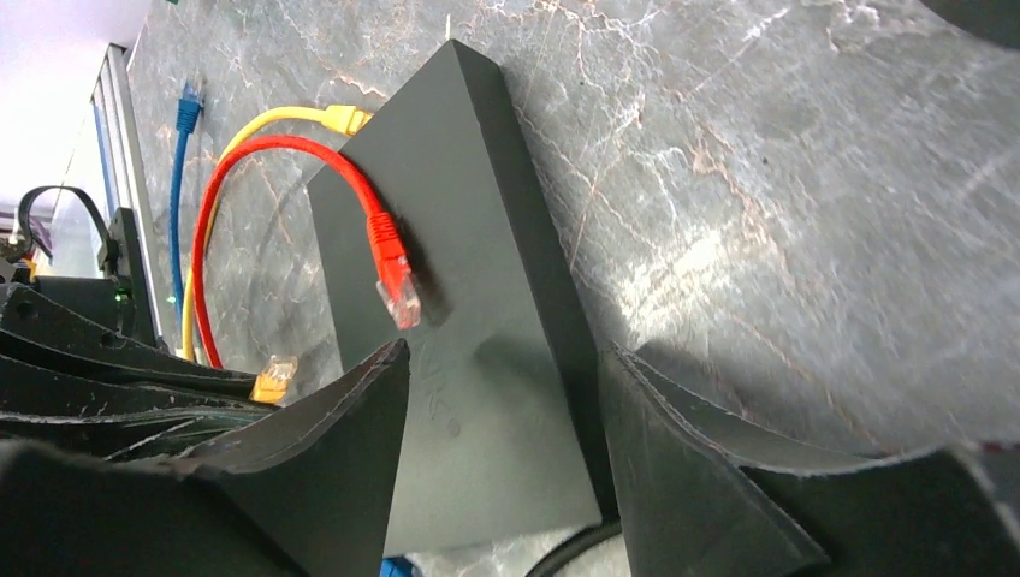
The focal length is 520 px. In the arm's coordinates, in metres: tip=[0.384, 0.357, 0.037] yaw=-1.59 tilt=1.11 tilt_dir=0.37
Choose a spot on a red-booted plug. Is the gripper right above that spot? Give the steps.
Red-booted plug: pixel (395, 285)
Spot straight below the gripper: (513, 349)
Error right in the picture: about -0.040 m
Error up in the picture: about 0.021 m
Picture right, in the arm's axes = (cos(yaw), sin(yaw)) = (cos(-1.59), sin(-1.59)) = (-0.019, -1.000)
Picture up, in the arm's axes = (-sin(yaw), cos(yaw)) = (1.000, -0.019)
Move = error right * picture right + error up * picture up = -0.040 * (-0.019, -1.000) + 0.021 * (1.000, -0.019) = (0.022, 0.040) m
Target = tip + move = (0.384, 0.357) + (0.022, 0.040) = (0.406, 0.397) m
Length of the move = sqrt(0.022^2 + 0.040^2) = 0.046 m
Lined up (within 0.02 m)? 0.046 >= 0.02, so no
